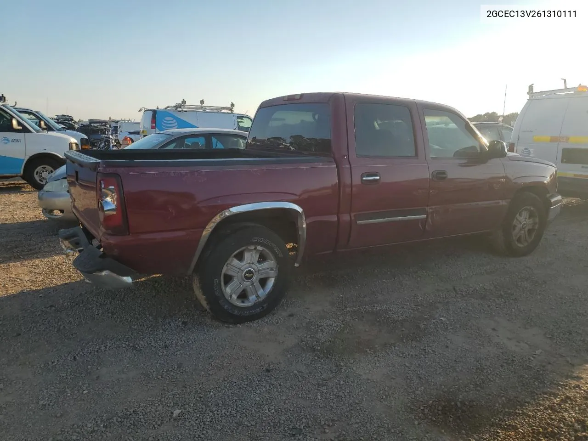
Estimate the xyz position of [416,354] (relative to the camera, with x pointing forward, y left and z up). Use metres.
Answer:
(3.22, -0.91, -0.99)

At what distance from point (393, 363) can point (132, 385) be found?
178 cm

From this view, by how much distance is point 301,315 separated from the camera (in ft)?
12.5

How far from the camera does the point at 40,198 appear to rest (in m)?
6.14

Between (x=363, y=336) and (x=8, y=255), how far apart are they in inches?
171

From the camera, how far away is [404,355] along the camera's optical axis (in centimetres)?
321

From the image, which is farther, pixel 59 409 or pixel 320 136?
pixel 320 136

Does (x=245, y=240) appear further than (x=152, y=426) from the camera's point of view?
Yes

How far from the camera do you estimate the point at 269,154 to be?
4543mm

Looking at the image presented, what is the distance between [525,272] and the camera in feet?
16.6

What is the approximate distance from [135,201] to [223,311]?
1147 mm

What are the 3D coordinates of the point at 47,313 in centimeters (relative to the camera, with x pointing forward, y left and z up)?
(372, 212, -80)

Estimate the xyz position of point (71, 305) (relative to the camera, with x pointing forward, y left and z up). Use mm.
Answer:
(3896, 1992, -764)

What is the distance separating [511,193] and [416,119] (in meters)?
1.70

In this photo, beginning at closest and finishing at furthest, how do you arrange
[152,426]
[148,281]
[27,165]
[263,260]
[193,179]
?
[152,426] < [193,179] < [263,260] < [148,281] < [27,165]

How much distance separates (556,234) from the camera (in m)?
6.86

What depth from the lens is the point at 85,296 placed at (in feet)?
13.4

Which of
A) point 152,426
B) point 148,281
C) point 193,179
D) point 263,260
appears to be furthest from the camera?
point 148,281

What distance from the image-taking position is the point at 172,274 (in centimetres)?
334

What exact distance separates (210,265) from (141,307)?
39.7 inches

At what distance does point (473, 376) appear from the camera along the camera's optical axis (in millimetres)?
2957

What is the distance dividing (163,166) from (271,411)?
1.76 meters

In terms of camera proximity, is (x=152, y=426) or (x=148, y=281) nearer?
(x=152, y=426)
